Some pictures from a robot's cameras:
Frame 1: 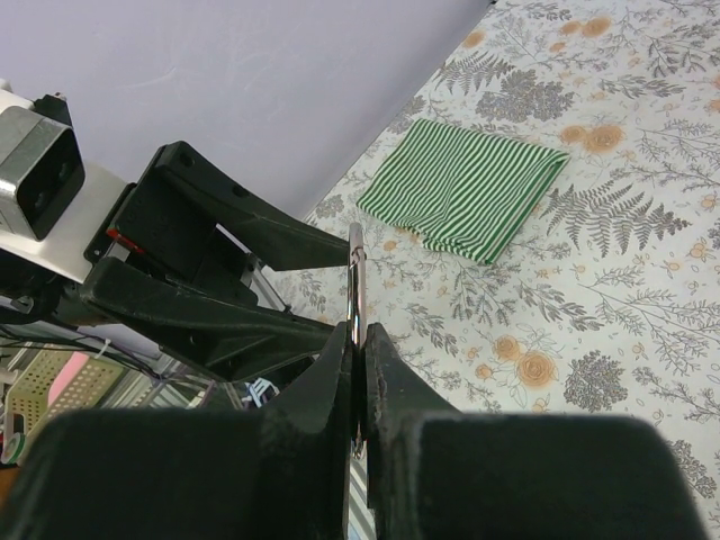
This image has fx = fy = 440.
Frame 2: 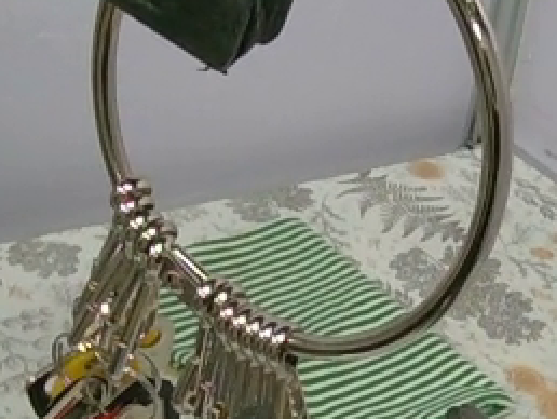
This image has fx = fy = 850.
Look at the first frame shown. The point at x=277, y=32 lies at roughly 703mm from the camera.
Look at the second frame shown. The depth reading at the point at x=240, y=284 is 695mm.
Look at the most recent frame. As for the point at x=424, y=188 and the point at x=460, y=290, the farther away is the point at x=424, y=188.
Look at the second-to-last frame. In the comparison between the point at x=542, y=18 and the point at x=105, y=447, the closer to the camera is the point at x=105, y=447.
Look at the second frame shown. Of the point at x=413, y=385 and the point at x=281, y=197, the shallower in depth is the point at x=413, y=385.
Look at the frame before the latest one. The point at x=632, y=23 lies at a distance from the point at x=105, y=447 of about 800mm.
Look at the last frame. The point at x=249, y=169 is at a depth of 915mm.
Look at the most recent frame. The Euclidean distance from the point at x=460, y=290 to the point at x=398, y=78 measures 838mm.
